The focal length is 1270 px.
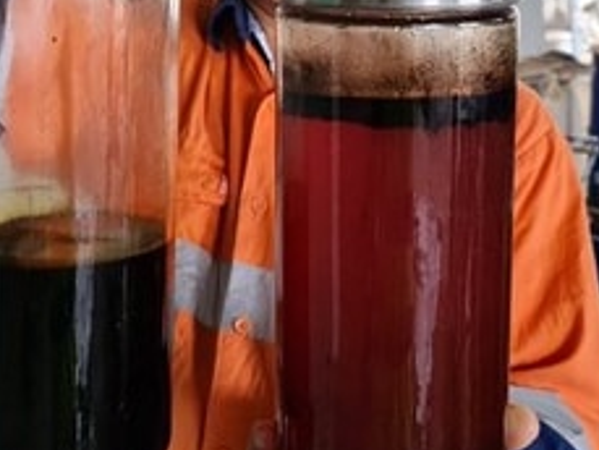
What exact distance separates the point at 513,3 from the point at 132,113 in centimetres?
20

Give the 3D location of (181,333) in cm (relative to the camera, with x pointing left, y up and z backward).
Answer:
(9, -8, -98)

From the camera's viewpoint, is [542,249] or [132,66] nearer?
[132,66]

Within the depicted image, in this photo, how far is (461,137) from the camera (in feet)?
1.88

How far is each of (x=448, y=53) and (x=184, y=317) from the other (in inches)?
19.0

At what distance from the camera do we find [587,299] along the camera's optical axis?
98cm

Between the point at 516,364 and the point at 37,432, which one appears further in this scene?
the point at 516,364

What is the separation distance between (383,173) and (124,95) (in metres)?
0.15

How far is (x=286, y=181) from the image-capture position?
597 millimetres

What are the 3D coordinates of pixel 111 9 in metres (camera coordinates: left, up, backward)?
(0.09, 0.11, -0.63)

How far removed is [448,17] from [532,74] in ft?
8.35

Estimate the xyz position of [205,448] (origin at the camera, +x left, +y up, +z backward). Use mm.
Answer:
(70, -164, -946)

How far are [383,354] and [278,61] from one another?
14 cm

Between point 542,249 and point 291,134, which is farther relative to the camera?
point 542,249

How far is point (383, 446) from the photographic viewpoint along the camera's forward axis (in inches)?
24.2

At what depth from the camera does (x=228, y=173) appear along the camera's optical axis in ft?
3.35

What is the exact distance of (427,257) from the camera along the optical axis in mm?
586

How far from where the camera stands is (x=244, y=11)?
1.08m

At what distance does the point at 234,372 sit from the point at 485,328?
342 mm

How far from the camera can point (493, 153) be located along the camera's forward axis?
0.59m

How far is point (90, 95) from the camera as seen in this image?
63 cm
